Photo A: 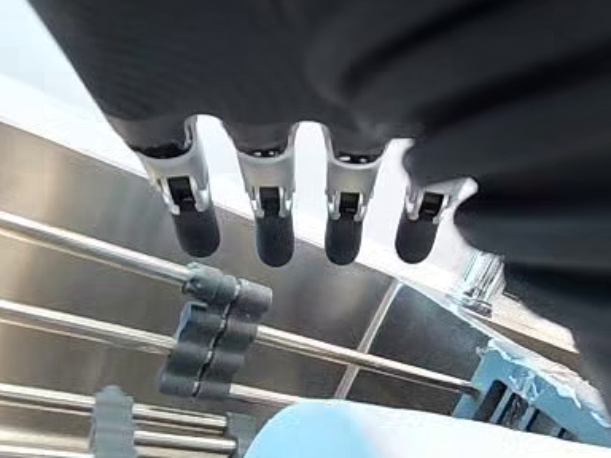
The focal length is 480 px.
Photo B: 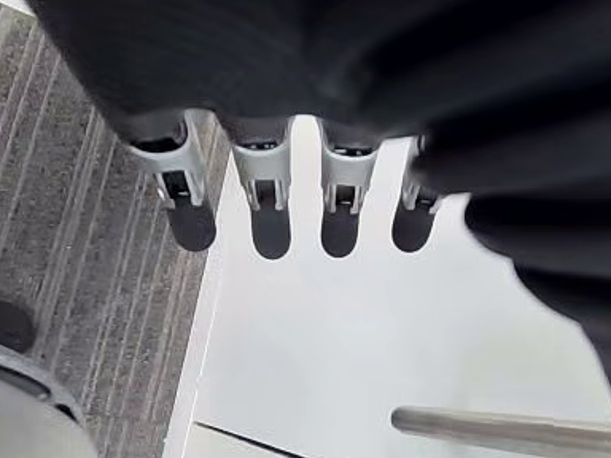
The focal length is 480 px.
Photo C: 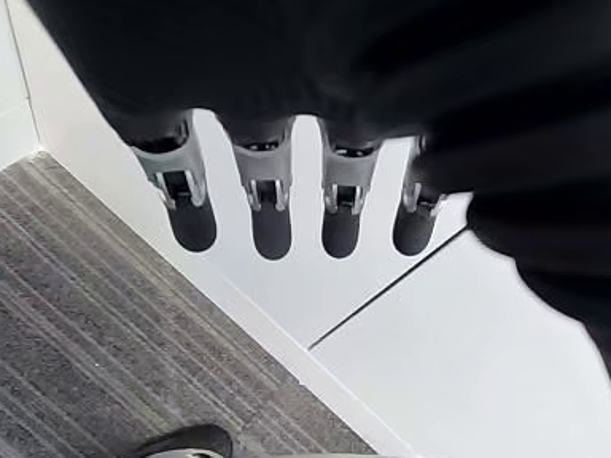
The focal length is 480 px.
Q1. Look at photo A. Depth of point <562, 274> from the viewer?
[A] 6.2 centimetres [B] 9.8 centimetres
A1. [A] 6.2 centimetres

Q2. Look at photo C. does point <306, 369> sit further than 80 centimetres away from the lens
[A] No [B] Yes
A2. [A] No

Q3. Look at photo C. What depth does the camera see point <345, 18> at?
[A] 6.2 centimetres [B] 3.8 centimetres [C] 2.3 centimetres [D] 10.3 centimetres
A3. [A] 6.2 centimetres

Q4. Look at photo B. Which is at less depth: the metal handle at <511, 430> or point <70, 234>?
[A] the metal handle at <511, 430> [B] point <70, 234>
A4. [A] the metal handle at <511, 430>

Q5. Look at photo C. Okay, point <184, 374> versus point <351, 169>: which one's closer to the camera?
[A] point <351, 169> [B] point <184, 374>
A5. [A] point <351, 169>

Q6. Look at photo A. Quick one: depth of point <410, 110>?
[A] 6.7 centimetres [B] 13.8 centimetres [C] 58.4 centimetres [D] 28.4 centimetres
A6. [A] 6.7 centimetres

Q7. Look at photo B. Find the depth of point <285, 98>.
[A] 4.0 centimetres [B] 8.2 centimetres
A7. [B] 8.2 centimetres

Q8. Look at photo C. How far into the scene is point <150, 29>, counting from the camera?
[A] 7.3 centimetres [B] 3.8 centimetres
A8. [A] 7.3 centimetres

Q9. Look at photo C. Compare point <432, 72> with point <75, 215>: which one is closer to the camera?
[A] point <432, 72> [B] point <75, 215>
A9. [A] point <432, 72>

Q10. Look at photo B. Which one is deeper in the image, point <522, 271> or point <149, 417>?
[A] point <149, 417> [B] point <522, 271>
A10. [A] point <149, 417>

